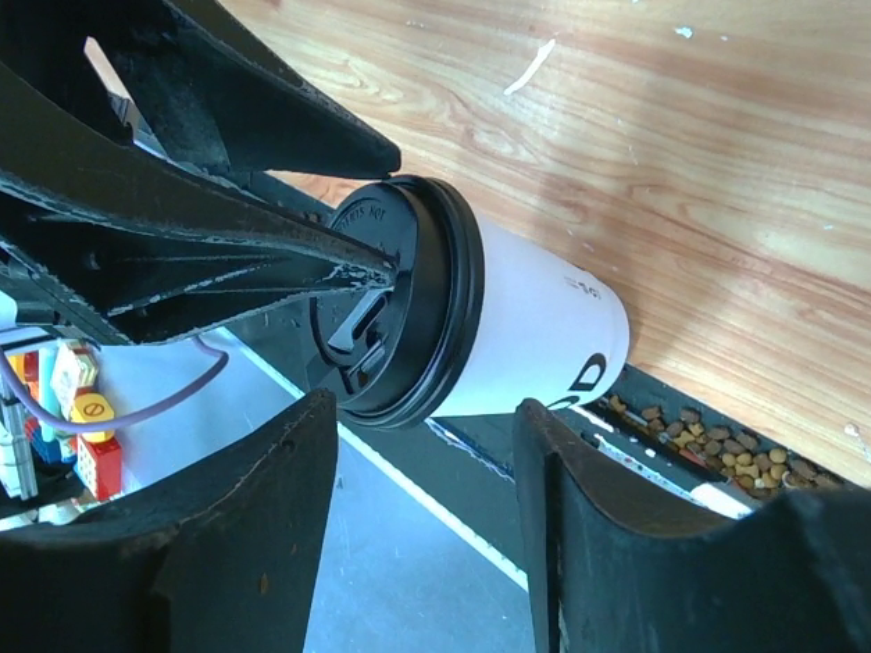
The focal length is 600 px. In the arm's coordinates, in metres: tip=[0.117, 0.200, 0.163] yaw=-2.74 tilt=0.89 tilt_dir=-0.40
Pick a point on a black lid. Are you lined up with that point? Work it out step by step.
Black lid: at (393, 334)
Where the gripper would land if lowered vertically: (664, 296)
Error right in the image ~ -0.028 m
Error up in the image ~ 0.009 m (as if seen from straight overhead; perspective puts the point's pixel below the landing spot)
Image right, in the arm's axes = (cos(yaw), sin(yaw)) = (cos(-2.74), sin(-2.74)) = (-0.920, -0.391)
Image up, in the arm's axes = (-sin(yaw), cos(yaw)) = (0.391, -0.920)
Move = error right * image right + error up * image up = -0.028 * (-0.920, -0.391) + 0.009 * (0.391, -0.920) = (0.029, 0.003) m
Target = tip + move = (0.117, 0.200) + (0.029, 0.003) = (0.146, 0.203) m
Length of the move = sqrt(0.029**2 + 0.003**2) = 0.029 m
Lined up (within 0.02 m)? 0.029 >= 0.02, so no
